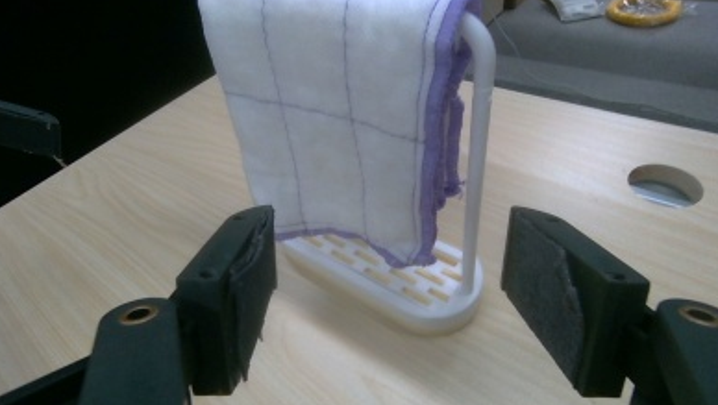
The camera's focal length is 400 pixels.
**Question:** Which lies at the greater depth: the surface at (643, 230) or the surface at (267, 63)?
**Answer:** surface at (643, 230)

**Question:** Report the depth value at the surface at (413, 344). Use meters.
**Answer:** 0.259

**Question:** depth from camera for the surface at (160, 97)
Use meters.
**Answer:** 1.131

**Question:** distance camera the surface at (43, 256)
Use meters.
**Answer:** 0.367

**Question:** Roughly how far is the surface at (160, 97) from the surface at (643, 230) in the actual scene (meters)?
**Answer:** 1.183

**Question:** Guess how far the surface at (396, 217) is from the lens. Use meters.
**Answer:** 0.215

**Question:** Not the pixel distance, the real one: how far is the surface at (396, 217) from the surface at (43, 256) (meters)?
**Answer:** 0.352

